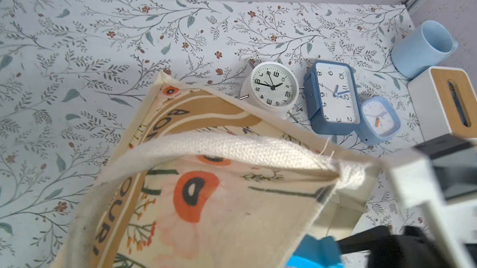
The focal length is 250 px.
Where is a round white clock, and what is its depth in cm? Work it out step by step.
Position in the image: (271, 86)
Endpoints: (250, 74), (295, 101)
Apparent size = sqrt((295 - 250)**2 + (101 - 74)**2) = 52 px
Physical size ~ 9.7 cm
Depth = focal length * physical size / apparent size = 250 * 9.7 / 52 = 46.6 cm
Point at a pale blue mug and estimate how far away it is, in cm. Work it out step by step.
Position in the image: (427, 46)
Endpoints: (410, 33), (433, 65)
Apparent size = sqrt((433 - 410)**2 + (65 - 33)**2) = 39 px
Physical size ~ 8.9 cm
Depth = focal length * physical size / apparent size = 250 * 8.9 / 39 = 57.1 cm
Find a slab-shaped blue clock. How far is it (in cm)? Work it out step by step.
Position in the image: (329, 81)
Endpoints: (325, 61), (337, 134)
Apparent size = sqrt((337 - 325)**2 + (134 - 61)**2) = 74 px
Physical size ~ 15.2 cm
Depth = focal length * physical size / apparent size = 250 * 15.2 / 74 = 51.4 cm
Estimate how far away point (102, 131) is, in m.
0.42
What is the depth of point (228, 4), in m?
0.55
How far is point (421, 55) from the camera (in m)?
0.58
